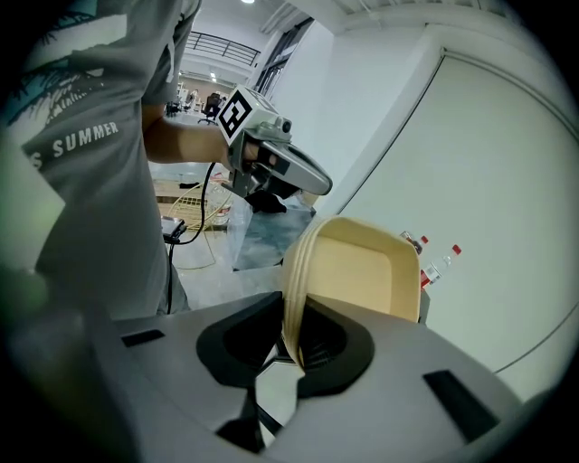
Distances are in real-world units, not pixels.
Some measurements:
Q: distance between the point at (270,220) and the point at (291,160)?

77.5 centimetres

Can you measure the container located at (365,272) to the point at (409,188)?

96.8 centimetres

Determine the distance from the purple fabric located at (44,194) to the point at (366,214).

purple fabric not found

